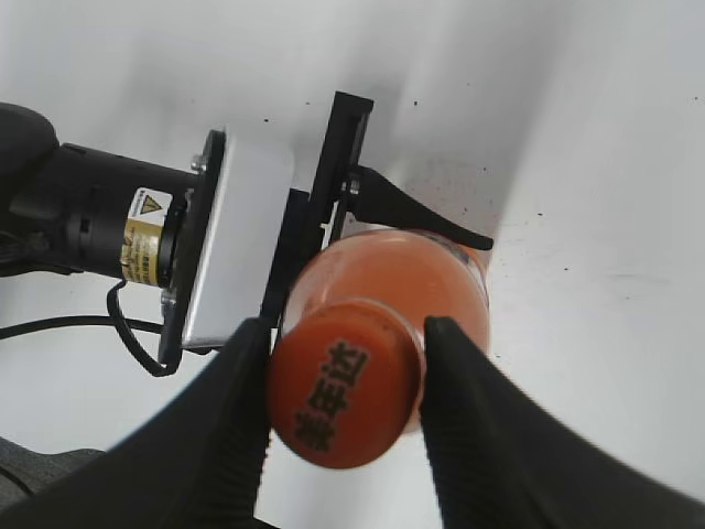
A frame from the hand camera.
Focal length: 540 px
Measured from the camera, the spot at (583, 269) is 31.7 centimetres away.
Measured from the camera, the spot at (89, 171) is 22.9 centimetres away.
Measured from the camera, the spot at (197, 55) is 36.1 centimetres away.
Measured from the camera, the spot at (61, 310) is 40.5 centimetres away.
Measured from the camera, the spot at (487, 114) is 32.1 centimetres away.
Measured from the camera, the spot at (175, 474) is 6.6 centimetres away.
